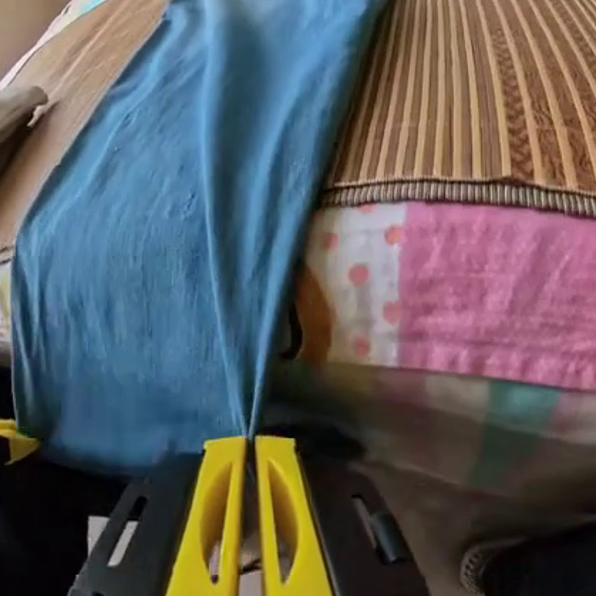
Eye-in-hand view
**Question:** How far away does the spot at 141,275 sit from the point where this was shot? Reply in plain English.
**Answer:** Looks like 7.9 inches.

**Question:** Between the spot at 558,215 and the spot at 259,169, what's the distance? Reply in plain English.
**Answer:** roughly 5.0 inches

**Question:** How much extra depth does the spot at 147,182 have over the spot at 499,216? Reply in plain English.
**Answer:** It's 2.9 inches deeper.

**Question:** For this photo, is the spot at 218,252 or the spot at 558,215 closer to the camera? Reply in plain English.
**Answer:** The spot at 558,215, by the look of it.

**Question:** does the spot at 233,179 exceed 5 inches in distance from the camera
Answer yes or no.
**Answer:** Yes.

